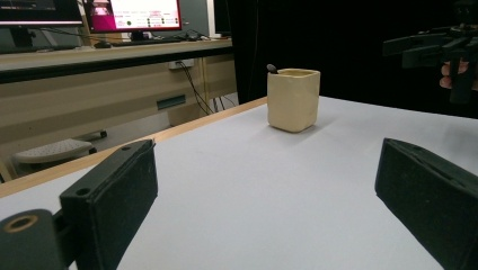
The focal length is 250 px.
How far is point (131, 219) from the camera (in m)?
0.074
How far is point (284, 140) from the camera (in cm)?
45.1
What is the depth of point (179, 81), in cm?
160.2
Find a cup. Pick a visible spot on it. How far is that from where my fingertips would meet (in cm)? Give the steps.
Where the fingertips would meet: pixel (260, 151), depth ≈ 11.4 cm
Cup: pixel (294, 84), depth ≈ 43.1 cm
Ahead = object depth − fingertip depth = 43.1 − 11.4 = 31.7 cm
Right of the fingertips ≈ 8.8 cm
Down from the fingertips ≈ -9.6 cm
Total distance = √(ahead² + right² + down²) = √(31.7² + 8.8² + (-9.6)²) = 34.3 cm
